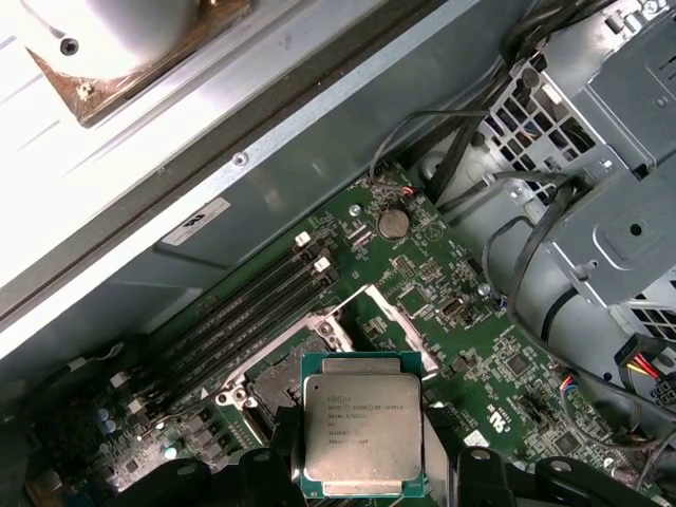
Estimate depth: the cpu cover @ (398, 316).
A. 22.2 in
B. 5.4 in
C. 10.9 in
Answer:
C. 10.9 in
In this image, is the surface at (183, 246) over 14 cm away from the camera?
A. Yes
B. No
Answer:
A. Yes
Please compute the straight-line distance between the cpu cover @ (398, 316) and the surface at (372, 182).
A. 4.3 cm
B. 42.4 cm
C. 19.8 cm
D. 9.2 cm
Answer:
D. 9.2 cm
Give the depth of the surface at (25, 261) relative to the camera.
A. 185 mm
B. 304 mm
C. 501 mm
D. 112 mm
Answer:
B. 304 mm
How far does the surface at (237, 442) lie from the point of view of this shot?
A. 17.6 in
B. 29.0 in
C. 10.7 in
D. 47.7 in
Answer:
C. 10.7 in
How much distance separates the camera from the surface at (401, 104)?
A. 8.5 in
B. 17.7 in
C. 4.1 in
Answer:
A. 8.5 in
